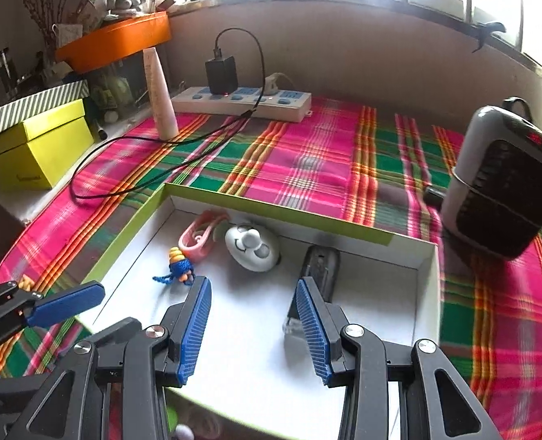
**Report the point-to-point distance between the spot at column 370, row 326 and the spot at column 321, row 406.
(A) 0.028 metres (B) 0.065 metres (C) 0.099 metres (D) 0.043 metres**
(B)

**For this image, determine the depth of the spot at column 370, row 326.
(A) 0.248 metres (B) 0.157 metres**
(B)

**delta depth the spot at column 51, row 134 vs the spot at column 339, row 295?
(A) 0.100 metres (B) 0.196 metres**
(A)

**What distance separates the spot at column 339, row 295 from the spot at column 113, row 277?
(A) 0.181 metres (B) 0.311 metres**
(A)

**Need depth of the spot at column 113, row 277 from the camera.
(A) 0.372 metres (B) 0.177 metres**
(B)

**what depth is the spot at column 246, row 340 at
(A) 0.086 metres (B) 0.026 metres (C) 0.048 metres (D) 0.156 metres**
(D)

